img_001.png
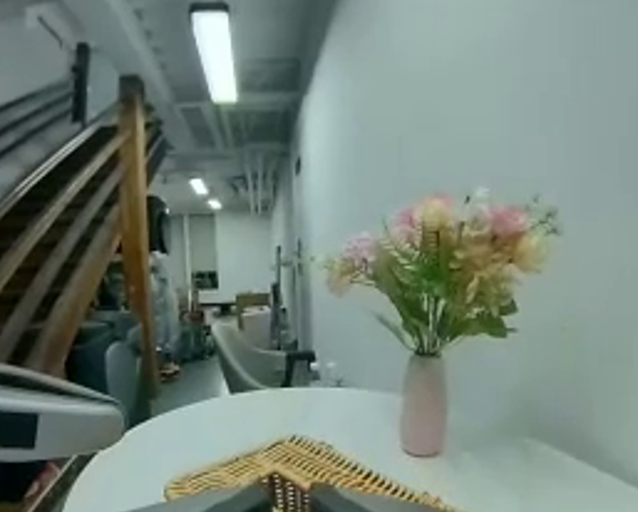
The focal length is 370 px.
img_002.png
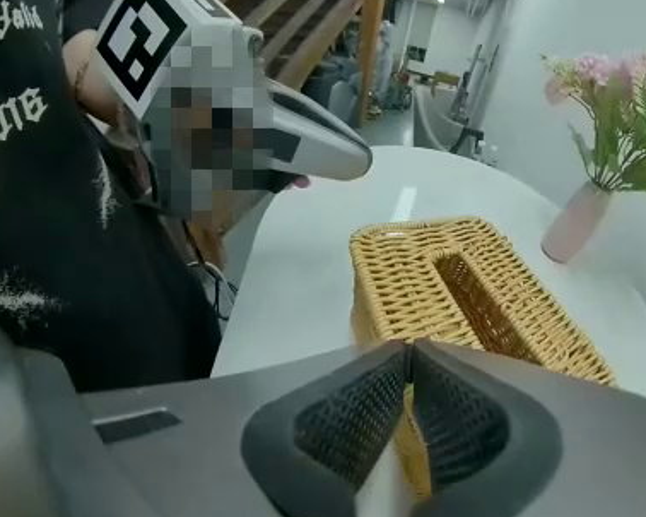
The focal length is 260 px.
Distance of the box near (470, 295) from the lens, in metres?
0.17 metres
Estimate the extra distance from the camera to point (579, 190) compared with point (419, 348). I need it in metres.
0.12 metres
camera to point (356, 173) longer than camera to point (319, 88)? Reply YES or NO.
NO
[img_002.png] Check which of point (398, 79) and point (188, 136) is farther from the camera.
point (398, 79)
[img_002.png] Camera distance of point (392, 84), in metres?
2.96 metres
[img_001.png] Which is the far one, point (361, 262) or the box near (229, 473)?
point (361, 262)
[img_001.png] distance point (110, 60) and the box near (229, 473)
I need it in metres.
3.03 metres
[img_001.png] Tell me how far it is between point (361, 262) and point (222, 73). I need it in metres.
2.59 metres
